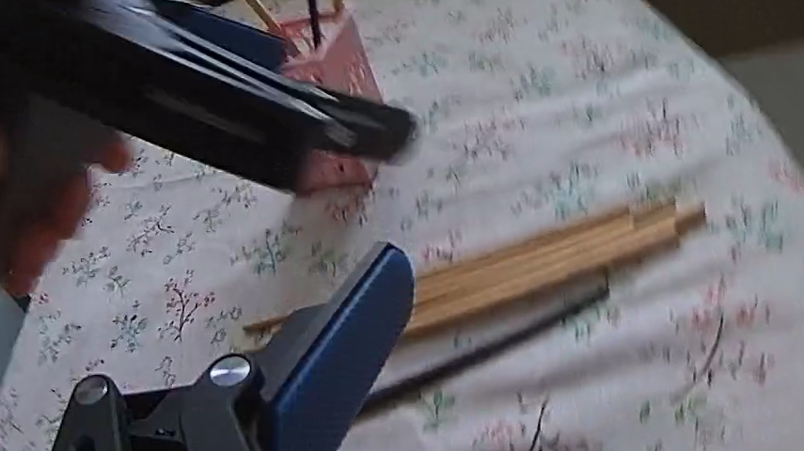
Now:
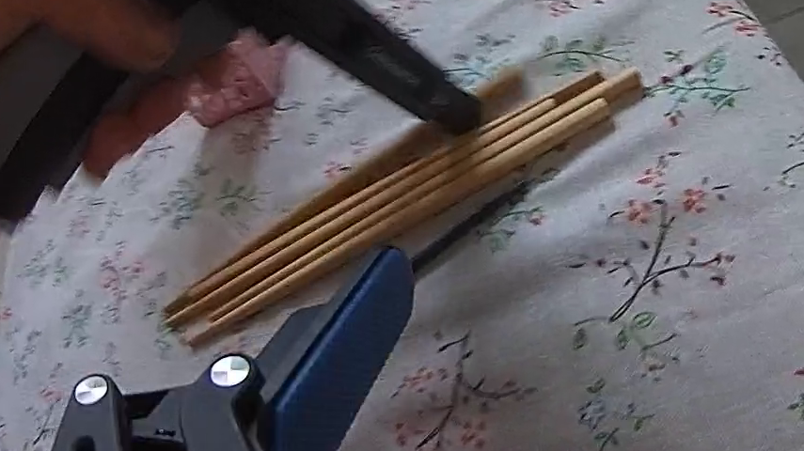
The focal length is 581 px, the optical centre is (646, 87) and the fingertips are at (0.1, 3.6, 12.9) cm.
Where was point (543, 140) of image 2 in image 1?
[622, 251]
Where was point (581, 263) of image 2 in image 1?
[650, 354]
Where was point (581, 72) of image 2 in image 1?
[657, 202]
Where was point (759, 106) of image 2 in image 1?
[802, 249]
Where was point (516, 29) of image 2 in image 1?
[604, 163]
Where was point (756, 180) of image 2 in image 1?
[796, 304]
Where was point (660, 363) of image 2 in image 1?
[708, 434]
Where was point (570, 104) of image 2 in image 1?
[645, 223]
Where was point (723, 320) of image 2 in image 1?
[761, 406]
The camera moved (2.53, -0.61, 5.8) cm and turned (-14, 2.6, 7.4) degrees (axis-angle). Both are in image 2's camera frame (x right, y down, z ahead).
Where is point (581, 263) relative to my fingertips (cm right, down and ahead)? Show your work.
Match in image 1: (650, 354)
Lens distortion: too large to triangulate
Depth ≈ 20.0 cm
Right of the camera ≈ -2.3 cm
Down from the camera ≈ 6.3 cm
Offset = (right, down, depth) − fingertips = (-2.3, 6.3, 20.0) − (0.1, 3.6, 12.9) = (-2.4, 2.7, 7.1) cm
Between the fingers? no
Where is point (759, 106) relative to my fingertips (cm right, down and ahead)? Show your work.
Match in image 1: (802, 249)
Lens distortion: too large to triangulate
Depth ≈ 23.1 cm
Right of the camera = (x − centre x) × depth / focal length = (759 − 646) × 23.1 / 581 = 4.5 cm
Down from the camera = (y − centre y) × depth / focal length = (106 − 87) × 23.1 / 581 = 0.8 cm
Offset = (right, down, depth) − fingertips = (4.5, 0.8, 23.1) − (0.1, 3.6, 12.9) = (4.4, -2.8, 10.2) cm
Between the fingers? no
